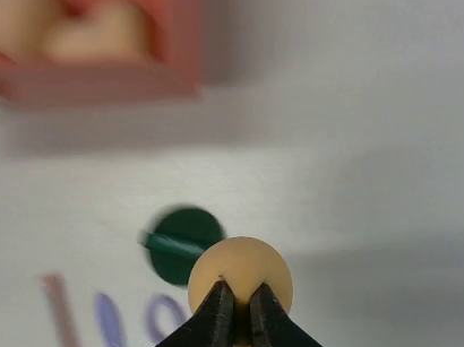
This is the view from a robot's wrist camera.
In a horizontally flipped copy of this photo, which side of the dark green round disc near (186, 231) would the pale orange stick near (53, 283) be on: left or right?
Answer:
right
Suppose the planner mirrors the frame horizontally. Which side, left or right, holds the pale orange stick near (53, 283)?
Answer:
right
